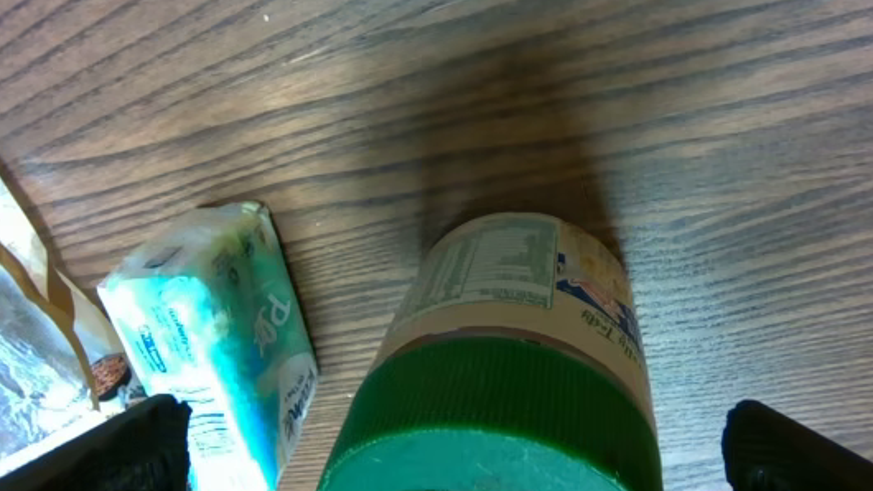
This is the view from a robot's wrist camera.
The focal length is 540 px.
The breadth of the green packet @ (198, 292) is about 4.9 centimeters.
Straight-line distance, the green packet @ (198, 292) to the green-lidded jar @ (498, 437): 8.9 centimeters.
Measured end to end, the green packet @ (198, 292) is approximately 7.9 centimeters.
